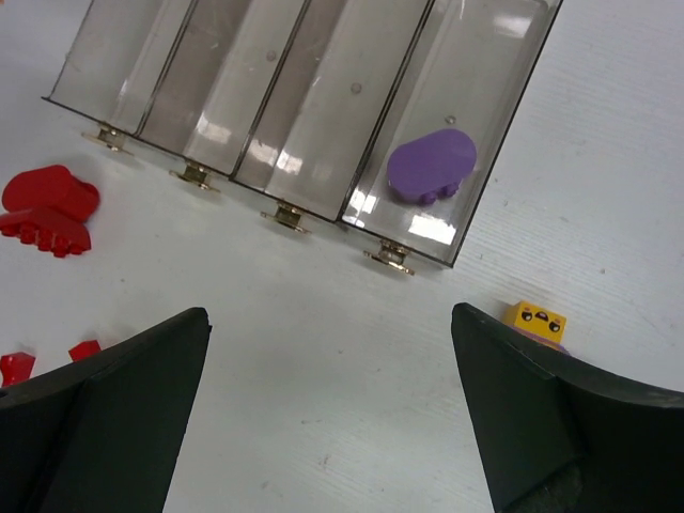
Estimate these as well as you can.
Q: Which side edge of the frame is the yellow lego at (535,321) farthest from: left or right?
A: left
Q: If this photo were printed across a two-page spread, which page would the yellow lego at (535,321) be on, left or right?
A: right
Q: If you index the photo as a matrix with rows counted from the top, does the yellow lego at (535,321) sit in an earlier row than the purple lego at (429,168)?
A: no
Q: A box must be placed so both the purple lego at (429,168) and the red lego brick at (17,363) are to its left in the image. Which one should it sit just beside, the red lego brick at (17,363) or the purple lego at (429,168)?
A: the purple lego
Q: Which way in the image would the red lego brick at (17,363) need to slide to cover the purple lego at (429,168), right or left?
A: right
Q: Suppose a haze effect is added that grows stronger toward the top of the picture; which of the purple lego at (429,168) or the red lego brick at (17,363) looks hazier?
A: the purple lego
